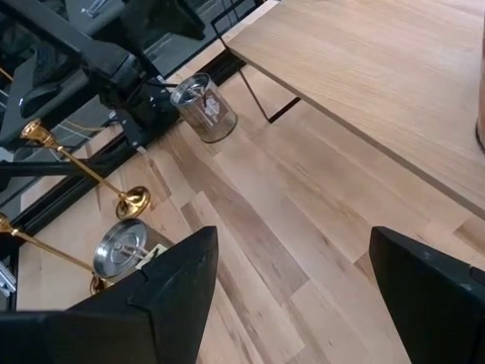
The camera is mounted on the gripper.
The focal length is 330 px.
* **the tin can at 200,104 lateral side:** Left.
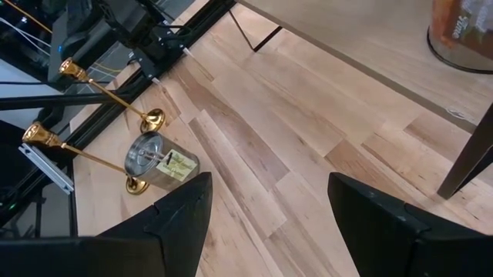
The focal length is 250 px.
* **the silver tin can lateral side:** Left.
